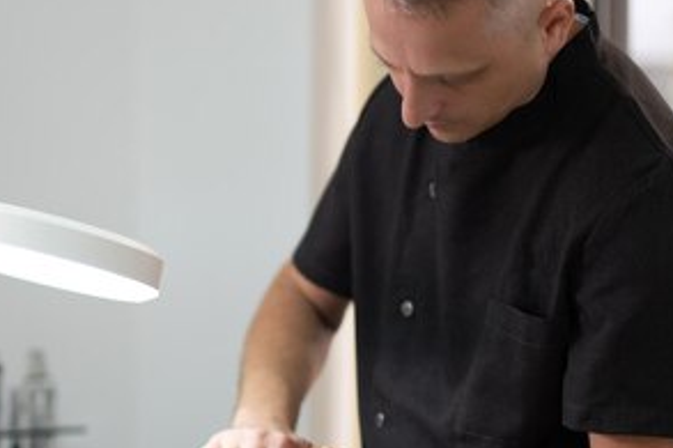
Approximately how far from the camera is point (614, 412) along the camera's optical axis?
4.05 feet

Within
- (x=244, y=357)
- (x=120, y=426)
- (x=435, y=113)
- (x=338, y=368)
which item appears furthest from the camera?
(x=120, y=426)

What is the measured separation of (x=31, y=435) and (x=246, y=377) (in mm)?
1096

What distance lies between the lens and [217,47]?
2.78m

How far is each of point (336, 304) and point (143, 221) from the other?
129 cm

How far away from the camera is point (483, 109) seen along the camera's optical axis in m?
1.36

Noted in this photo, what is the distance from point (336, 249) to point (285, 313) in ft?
0.34

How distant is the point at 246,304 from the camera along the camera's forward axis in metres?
2.69

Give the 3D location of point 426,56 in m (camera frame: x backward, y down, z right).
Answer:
(-1.28, -0.16, 0.09)

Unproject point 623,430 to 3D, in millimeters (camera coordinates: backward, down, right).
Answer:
(-1232, 193, 267)

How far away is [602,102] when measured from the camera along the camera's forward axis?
137 centimetres

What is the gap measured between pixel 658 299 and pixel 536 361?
140 mm

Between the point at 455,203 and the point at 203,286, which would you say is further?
the point at 203,286

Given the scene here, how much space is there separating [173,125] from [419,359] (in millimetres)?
1503

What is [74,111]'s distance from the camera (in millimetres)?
2757

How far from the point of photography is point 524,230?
1.37m

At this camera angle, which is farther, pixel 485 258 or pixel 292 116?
pixel 292 116

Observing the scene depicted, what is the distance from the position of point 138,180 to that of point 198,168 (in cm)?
17

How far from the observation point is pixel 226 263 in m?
2.73

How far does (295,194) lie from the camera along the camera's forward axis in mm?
2640

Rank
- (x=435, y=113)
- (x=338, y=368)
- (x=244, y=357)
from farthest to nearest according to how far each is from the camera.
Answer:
1. (x=338, y=368)
2. (x=244, y=357)
3. (x=435, y=113)

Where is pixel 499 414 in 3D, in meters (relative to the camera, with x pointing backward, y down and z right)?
(-1.34, 0.19, 0.17)

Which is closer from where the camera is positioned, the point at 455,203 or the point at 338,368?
the point at 455,203
